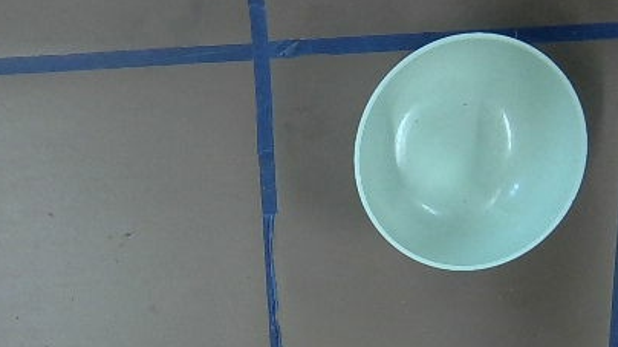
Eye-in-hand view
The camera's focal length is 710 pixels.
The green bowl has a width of 132 mm.
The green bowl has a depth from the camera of 455 mm.
